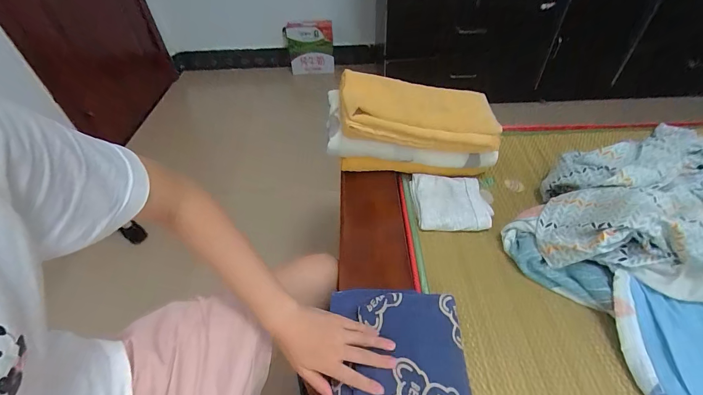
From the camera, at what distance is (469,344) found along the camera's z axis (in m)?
0.488

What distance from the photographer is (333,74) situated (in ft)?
6.867

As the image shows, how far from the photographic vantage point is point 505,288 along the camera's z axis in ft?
1.834

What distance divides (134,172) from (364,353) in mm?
339

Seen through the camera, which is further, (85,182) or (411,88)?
(411,88)

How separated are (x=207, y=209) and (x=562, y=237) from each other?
534 millimetres

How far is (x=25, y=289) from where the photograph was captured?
0.218 m

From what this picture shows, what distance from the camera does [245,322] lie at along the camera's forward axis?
447 millimetres

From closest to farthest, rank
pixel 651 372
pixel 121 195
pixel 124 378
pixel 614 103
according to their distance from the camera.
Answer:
pixel 121 195 < pixel 124 378 < pixel 651 372 < pixel 614 103

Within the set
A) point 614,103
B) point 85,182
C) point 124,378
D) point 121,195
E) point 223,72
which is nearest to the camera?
point 85,182

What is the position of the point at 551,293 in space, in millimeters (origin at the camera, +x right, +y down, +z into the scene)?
(333, 160, 550)

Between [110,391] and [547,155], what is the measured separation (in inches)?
39.68

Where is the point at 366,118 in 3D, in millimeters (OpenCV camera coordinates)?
(26, -140, 586)

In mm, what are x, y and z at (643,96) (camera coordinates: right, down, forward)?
(1448, -504, 1640)

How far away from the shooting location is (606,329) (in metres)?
0.508

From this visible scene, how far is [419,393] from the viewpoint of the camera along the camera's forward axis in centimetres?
41.2

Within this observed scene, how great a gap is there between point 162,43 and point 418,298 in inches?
77.36

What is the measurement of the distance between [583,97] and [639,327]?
1.641 metres

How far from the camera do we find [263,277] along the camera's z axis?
0.429 m

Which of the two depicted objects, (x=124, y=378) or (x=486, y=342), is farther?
(x=486, y=342)

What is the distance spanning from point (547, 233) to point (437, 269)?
0.641ft

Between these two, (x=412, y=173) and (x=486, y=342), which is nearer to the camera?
(x=486, y=342)

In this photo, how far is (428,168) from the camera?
2.321 feet
